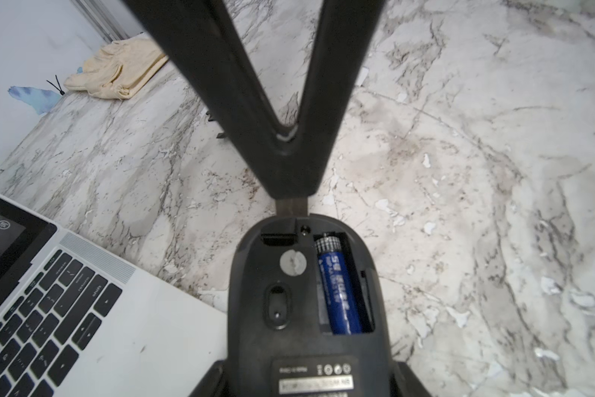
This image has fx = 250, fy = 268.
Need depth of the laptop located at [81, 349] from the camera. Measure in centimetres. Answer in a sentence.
The laptop located at [81, 349] sits 14.6 centimetres from the camera.
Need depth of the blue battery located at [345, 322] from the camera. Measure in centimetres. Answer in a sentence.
The blue battery located at [345, 322] sits 8.1 centimetres from the camera.
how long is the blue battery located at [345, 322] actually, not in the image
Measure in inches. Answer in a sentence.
Judging from the image, the blue battery located at [345, 322] is about 1.3 inches long.
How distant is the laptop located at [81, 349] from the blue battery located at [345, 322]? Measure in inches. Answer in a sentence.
The distance of the blue battery located at [345, 322] from the laptop located at [81, 349] is about 6.3 inches.
